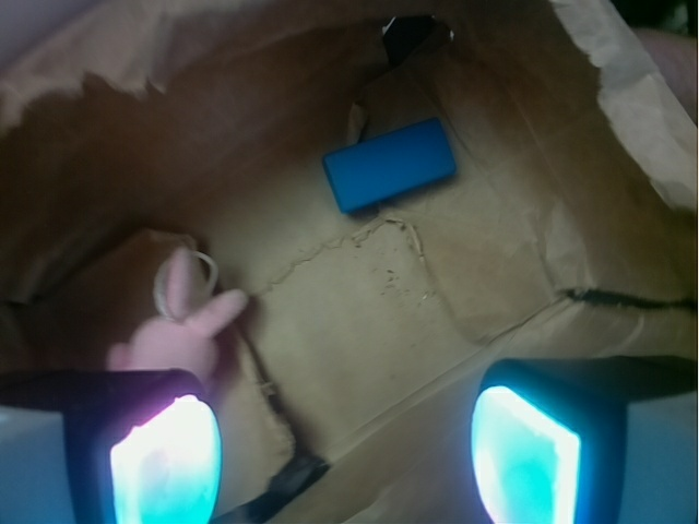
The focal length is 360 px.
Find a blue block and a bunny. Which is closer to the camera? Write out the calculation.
Blue block: at (369, 171), depth ≈ 18.4 cm
Bunny: at (176, 338), depth ≈ 16.4 cm
Comparison: 16.4 < 18.4
Closer: bunny
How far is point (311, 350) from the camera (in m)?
0.202
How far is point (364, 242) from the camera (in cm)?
20.7
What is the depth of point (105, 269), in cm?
19.2
